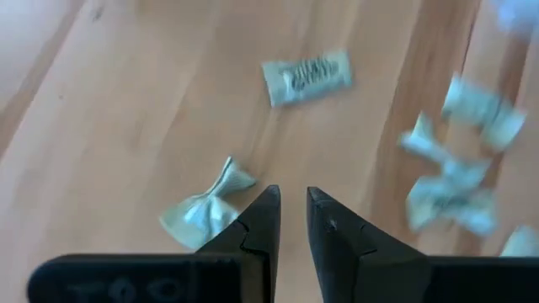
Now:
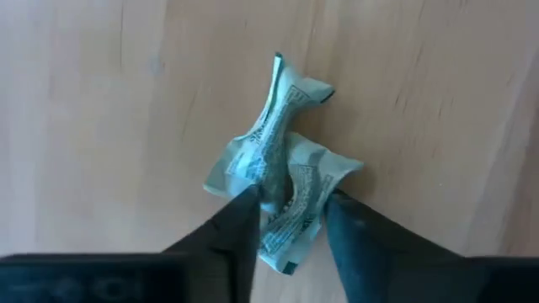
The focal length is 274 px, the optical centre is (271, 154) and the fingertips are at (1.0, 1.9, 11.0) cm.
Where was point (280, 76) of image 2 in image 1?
[230, 168]
